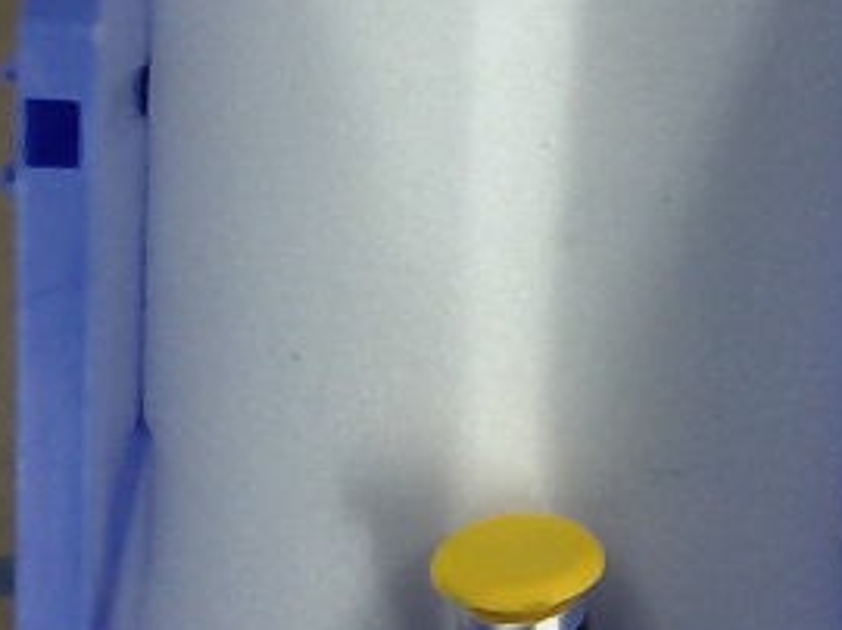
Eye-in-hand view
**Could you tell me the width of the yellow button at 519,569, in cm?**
3.8cm

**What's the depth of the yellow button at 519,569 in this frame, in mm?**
319mm

